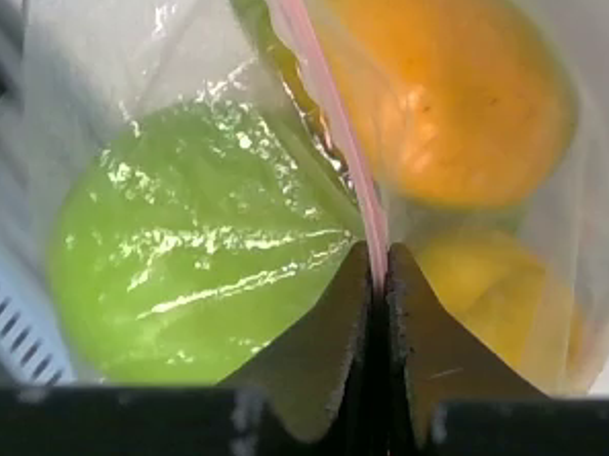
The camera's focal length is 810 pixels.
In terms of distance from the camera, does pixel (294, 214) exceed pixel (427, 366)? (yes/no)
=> yes
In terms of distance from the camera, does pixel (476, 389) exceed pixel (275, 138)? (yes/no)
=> no
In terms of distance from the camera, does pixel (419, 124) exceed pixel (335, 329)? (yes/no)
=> yes
